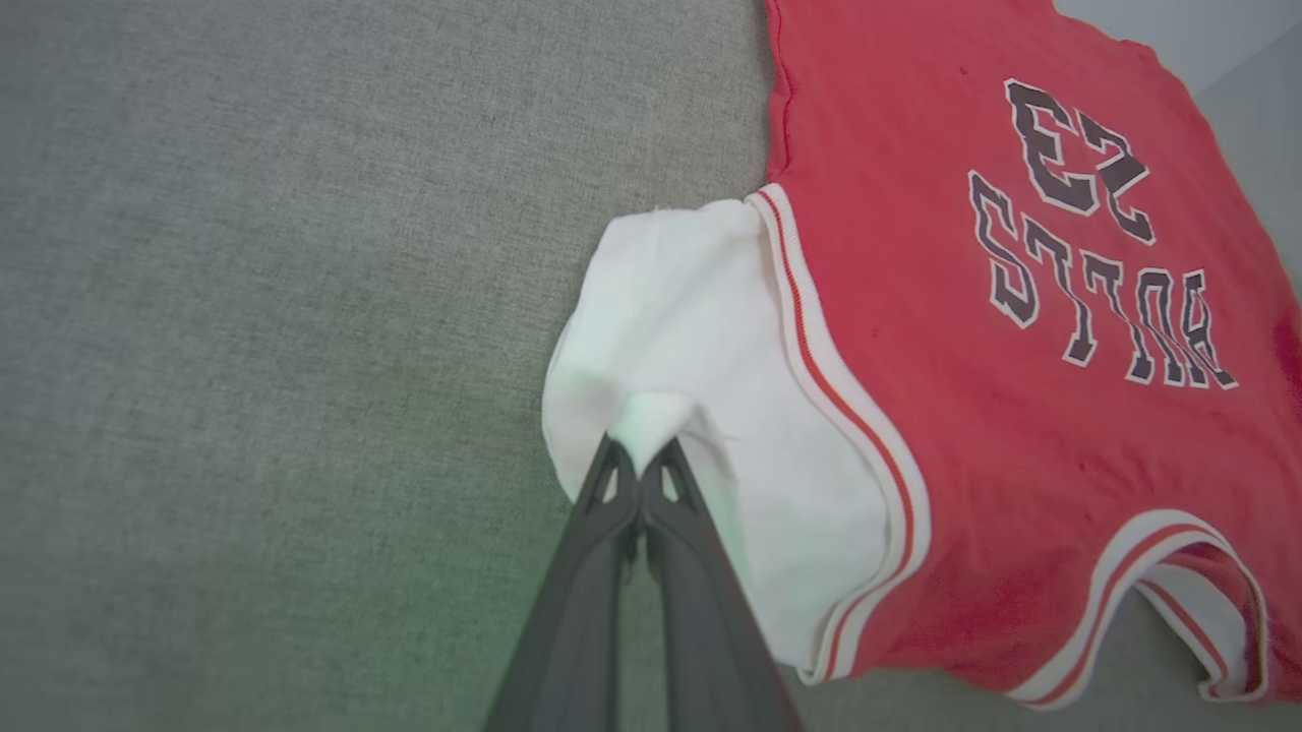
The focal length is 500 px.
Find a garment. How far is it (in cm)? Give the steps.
Position in the image: (671, 367)
Edges: (607, 229), (801, 668)
Size in pixels = √((801 − 607)² + (668 − 229)²) = 480 px
Physical size ≈ 12.8 cm
Distance from the camera = focal length × physical size ÷ size in pixels = 500 × 12.8 ÷ 480 = 13.3 cm
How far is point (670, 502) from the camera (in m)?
0.077
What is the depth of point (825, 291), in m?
0.158
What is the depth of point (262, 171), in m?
0.132
